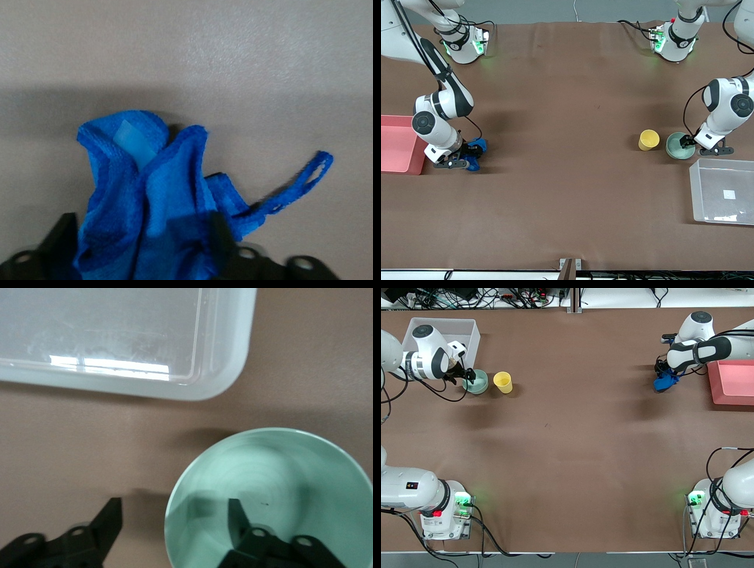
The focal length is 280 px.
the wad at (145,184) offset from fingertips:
0.00 m to the right / 0.03 m up / 0.03 m back
